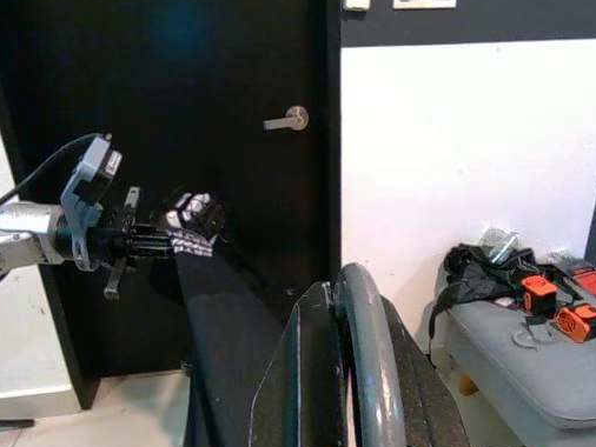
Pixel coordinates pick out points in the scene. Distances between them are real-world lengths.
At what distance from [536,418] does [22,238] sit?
3.379 ft

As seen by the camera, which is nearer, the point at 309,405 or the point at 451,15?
the point at 309,405

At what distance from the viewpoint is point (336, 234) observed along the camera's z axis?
133.9 cm

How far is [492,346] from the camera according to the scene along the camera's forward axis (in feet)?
3.690

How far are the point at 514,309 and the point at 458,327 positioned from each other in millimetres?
149

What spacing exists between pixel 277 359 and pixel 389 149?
1.235 metres

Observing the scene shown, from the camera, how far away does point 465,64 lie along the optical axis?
1.209 metres

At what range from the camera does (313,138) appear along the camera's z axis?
4.279ft

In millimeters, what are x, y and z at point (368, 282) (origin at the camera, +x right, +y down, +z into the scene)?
(12, 11, 85)

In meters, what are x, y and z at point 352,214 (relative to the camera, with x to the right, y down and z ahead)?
(0.152, -0.025, 1.337)

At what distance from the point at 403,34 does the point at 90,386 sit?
1.360 meters

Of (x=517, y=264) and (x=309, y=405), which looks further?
(x=517, y=264)

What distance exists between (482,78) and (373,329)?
1305 mm

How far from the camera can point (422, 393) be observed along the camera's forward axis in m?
0.081

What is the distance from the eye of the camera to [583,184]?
4.495 ft

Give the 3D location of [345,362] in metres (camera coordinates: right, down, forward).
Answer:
(0.009, 0.025, 0.086)

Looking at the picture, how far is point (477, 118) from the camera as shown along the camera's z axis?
50.08 inches

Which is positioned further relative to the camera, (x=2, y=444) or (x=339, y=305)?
(x=2, y=444)

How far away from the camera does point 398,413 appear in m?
0.066

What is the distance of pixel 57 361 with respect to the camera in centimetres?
136.7

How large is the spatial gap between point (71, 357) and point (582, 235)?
5.088ft
